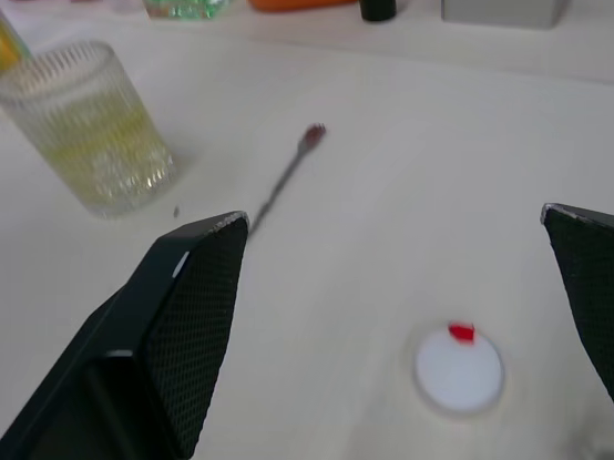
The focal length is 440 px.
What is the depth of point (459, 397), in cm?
17.4
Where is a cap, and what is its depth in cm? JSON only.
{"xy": [459, 370], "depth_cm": 18.2}
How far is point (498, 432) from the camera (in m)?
0.169
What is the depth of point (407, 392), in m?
0.186
